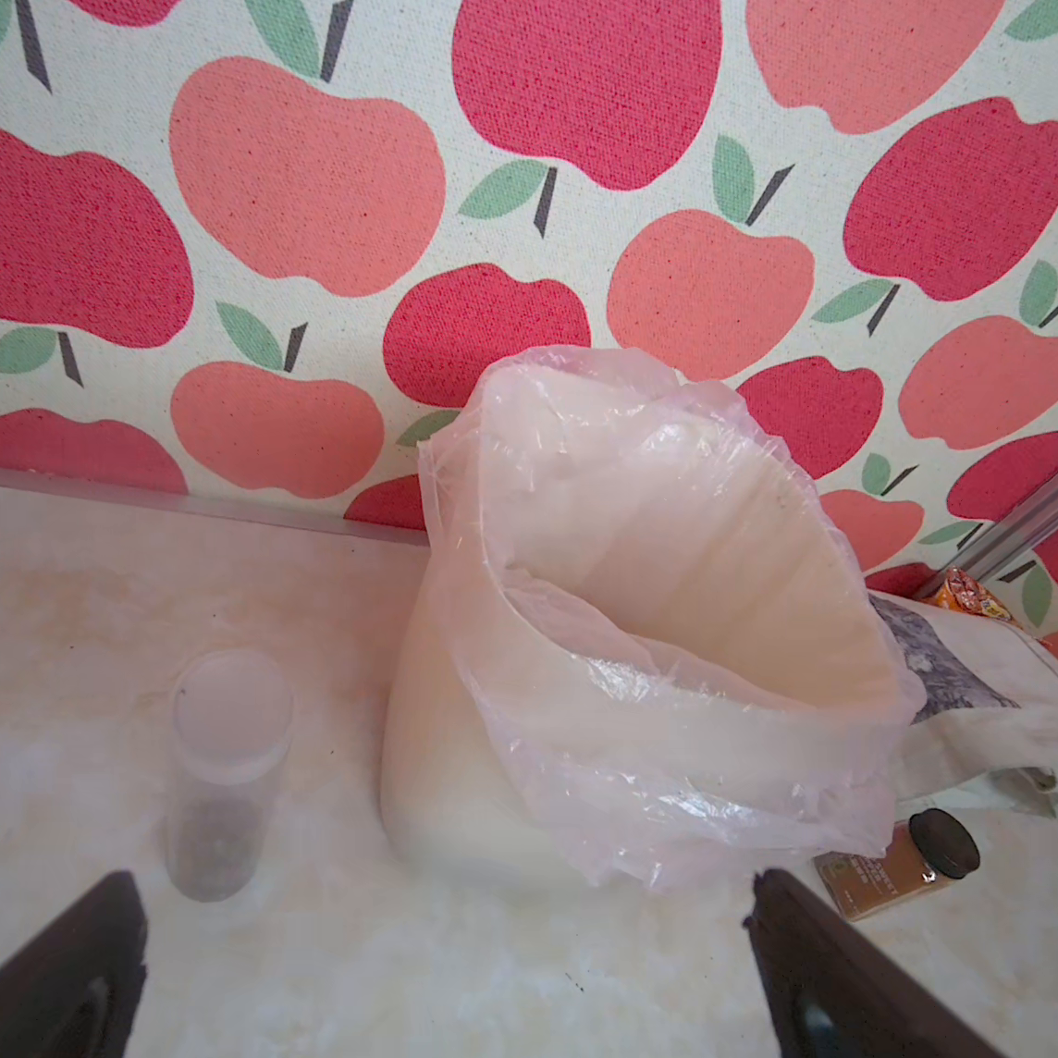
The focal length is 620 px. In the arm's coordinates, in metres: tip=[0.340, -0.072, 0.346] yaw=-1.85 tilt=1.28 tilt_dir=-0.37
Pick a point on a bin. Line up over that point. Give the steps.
Bin: pixel (418, 750)
Going straight down, the gripper lands: below the image
Gap right in the image ≈ 0.049 m
Gap up in the image ≈ 0.142 m
Image right, in the arm's axes = (cos(yaw), sin(yaw)) = (cos(-1.85), sin(-1.85)) = (-0.276, -0.961)
Image up, in the arm's axes = (-sin(yaw), cos(yaw)) = (0.961, -0.276)
Move = gap right × image right + gap up × image up = 0.049 × (-0.276, -0.961) + 0.142 × (0.961, -0.276) = (0.123, -0.086) m
New position = tip + move = (0.340, -0.072) + (0.123, -0.086) = (0.463, -0.158) m
Distance to move = √(0.123² + (-0.086)²) = 0.150 m
Already lined up (within 0.02 m)? 0.150 ≥ 0.02, so no
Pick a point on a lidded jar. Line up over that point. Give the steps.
Lidded jar: pixel (227, 768)
Going straight down, the gripper lands: below the image
Gap right in the image ≈ -0.046 m
Gap up in the image ≈ 0.092 m
Image right, in the arm's axes = (cos(yaw), sin(yaw)) = (cos(-1.85), sin(-1.85)) = (-0.276, -0.961)
Image up, in the arm's axes = (-sin(yaw), cos(yaw)) = (0.961, -0.276)
Move = gap right × image right + gap up × image up = -0.046 × (-0.276, -0.961) + 0.092 × (0.961, -0.276) = (0.101, 0.019) m
New position = tip + move = (0.340, -0.072) + (0.101, 0.019) = (0.441, -0.053) m
Distance to move = √(0.101² + 0.019²) = 0.103 m
Already lined up (within 0.02 m)? 0.103 ≥ 0.02, so no
